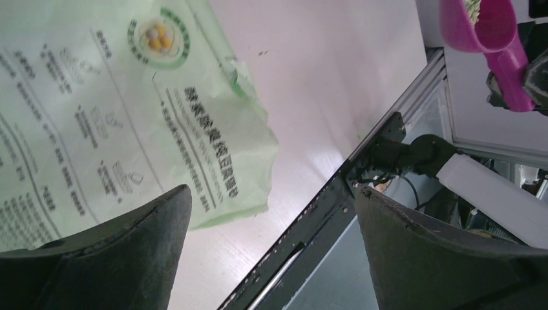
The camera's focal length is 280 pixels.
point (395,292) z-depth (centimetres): 9.9
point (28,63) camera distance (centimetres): 18.5
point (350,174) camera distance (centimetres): 52.8
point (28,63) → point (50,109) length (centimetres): 3.2
